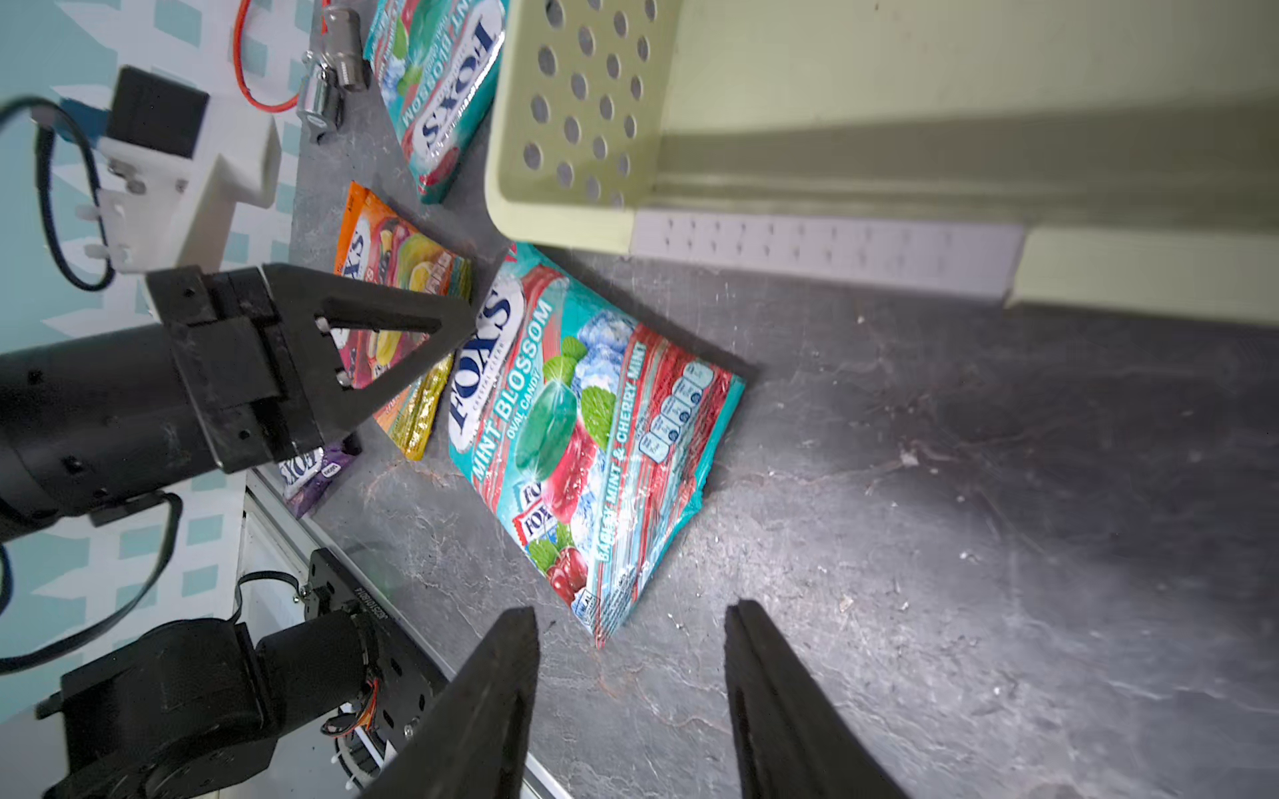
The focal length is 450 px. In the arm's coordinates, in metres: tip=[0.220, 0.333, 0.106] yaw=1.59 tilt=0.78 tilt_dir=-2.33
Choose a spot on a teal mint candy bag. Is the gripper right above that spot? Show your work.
Teal mint candy bag: pixel (589, 429)
Going straight down, the gripper lands at: (778, 535)
Offset right in the image ≈ -0.075 m
Offset up in the image ≈ 0.038 m
Image right, in the arm's axes = (cos(yaw), sin(yaw)) = (cos(1.59), sin(1.59)) = (-0.019, 1.000)
Image up, in the arm's axes = (-sin(yaw), cos(yaw)) = (-1.000, -0.019)
Move = offset right × image right + offset up × image up = -0.075 × (-0.019, 1.000) + 0.038 × (-1.000, -0.019) = (-0.037, -0.076) m
Target = tip + move = (0.220, 0.333) + (-0.037, -0.076) = (0.183, 0.257) m
Length of the move = √((-0.037)² + (-0.076)²) = 0.085 m
Lined up (within 0.02 m)? 0.085 ≥ 0.02, so no
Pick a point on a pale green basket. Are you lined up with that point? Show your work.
Pale green basket: pixel (574, 104)
Going straight down, the gripper lands at: (778, 535)
Offset right in the image ≈ -0.055 m
Offset up in the image ≈ 0.153 m
Image right, in the arm's axes = (cos(yaw), sin(yaw)) = (cos(1.59), sin(1.59)) = (-0.019, 1.000)
Image up, in the arm's axes = (-sin(yaw), cos(yaw)) = (-1.000, -0.019)
Move = offset right × image right + offset up × image up = -0.055 × (-0.019, 1.000) + 0.153 × (-1.000, -0.019) = (-0.152, -0.058) m
Target = tip + move = (0.220, 0.333) + (-0.152, -0.058) = (0.068, 0.275) m
Length of the move = √((-0.152)² + (-0.058)²) = 0.163 m
Lined up (within 0.02 m)? 0.163 ≥ 0.02, so no
